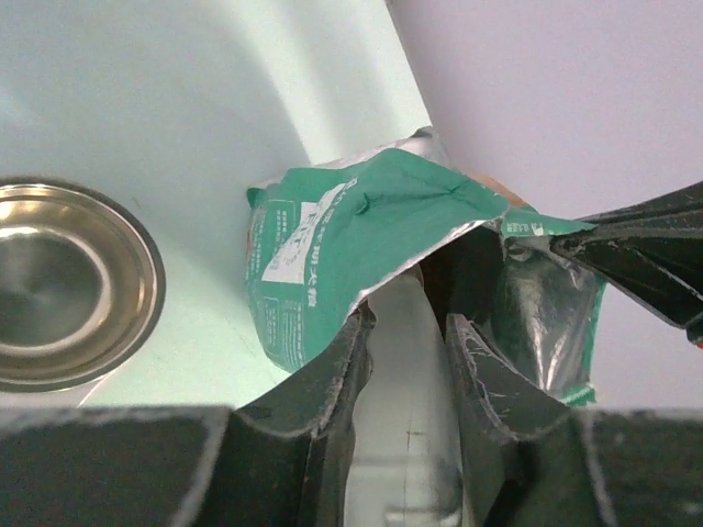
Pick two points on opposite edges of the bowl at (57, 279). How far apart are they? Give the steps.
Real size: about 13.2 cm
Edge pixels: (57, 180), (57, 389)
Size in pixels = 389 - 180 = 209 px
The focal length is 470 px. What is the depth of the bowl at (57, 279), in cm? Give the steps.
Distance = focal length * real size / size in pixels = 470 * 13.2 / 209 = 29.7 cm
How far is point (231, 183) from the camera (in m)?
0.455
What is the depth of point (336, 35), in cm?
61.6
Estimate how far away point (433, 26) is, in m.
0.773
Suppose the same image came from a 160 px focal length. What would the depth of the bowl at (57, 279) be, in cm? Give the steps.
Distance = focal length * real size / size in pixels = 160 * 13.2 / 209 = 10.1 cm
